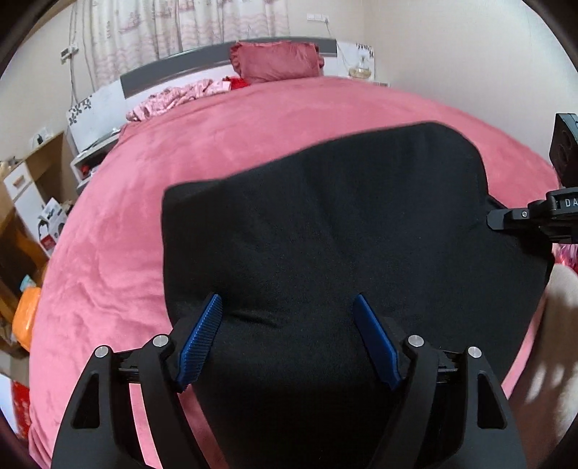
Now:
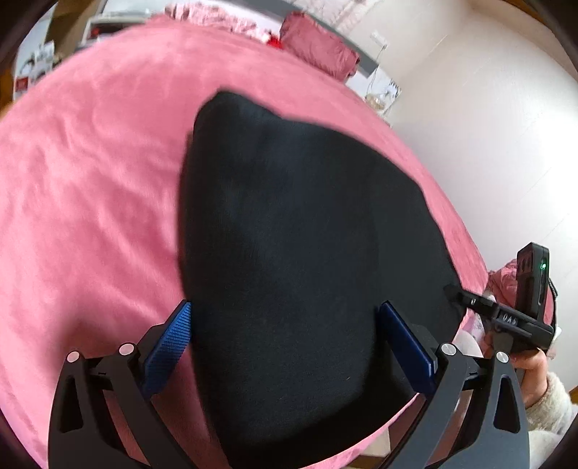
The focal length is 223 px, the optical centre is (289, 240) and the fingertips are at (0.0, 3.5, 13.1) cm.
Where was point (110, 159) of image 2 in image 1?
[123, 304]
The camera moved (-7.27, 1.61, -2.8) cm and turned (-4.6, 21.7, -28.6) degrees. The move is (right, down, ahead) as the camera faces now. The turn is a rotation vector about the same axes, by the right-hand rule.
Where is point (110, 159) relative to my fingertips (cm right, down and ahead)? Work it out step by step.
Same point in image 1: (123, 304)
Lens distortion: too large to triangulate
Depth by eye ~ 11.5 cm
Right of the camera ~ -13.2 cm
Down from the camera ~ -5.9 cm
From the fingertips = (right, down, depth) - fingertips = (-13.2, -5.9, 11.5) - (0.0, 3.5, 13.1) = (-13.2, -9.4, -1.6) cm
Between the fingers? no
